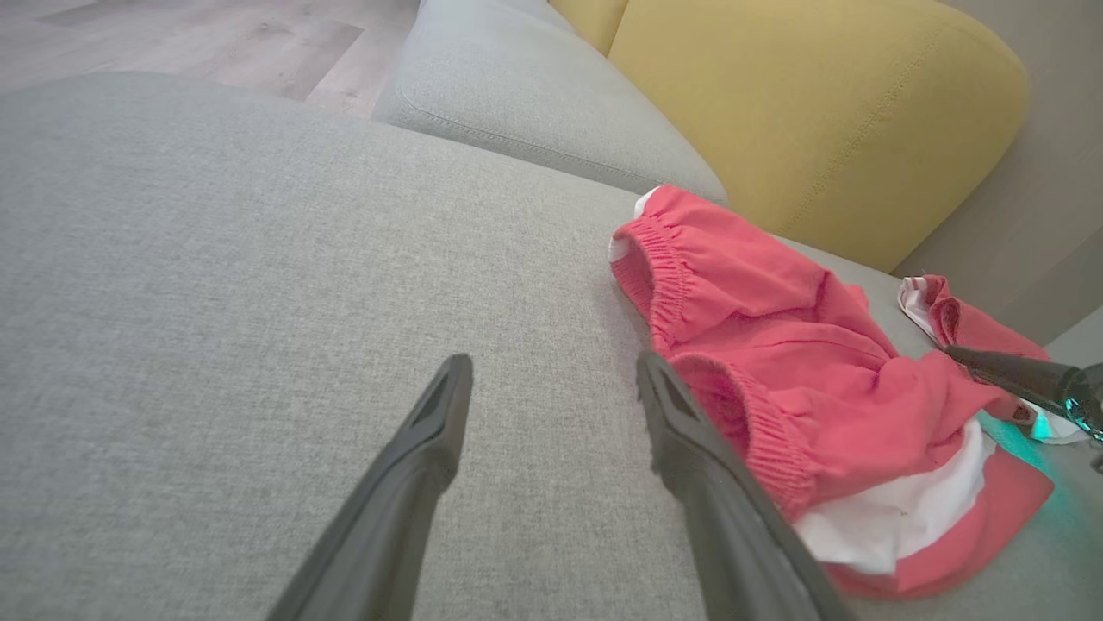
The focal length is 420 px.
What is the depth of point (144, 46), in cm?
108.9
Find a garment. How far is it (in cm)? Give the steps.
Position in the image: (840, 415)
Opposite edges: (669, 186), (985, 562)
Size in the image = √((985 - 669)² + (562 - 186)²) = 491 px
Physical size ≈ 25.7 cm
Distance = focal length · physical size / size in the image = 420 · 25.7 / 491 = 22.0 cm
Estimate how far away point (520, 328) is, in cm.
21.1
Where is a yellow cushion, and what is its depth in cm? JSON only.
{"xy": [844, 102], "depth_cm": 57.5}
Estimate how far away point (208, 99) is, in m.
0.29
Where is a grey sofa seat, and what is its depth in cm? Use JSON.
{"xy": [503, 87], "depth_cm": 59.0}
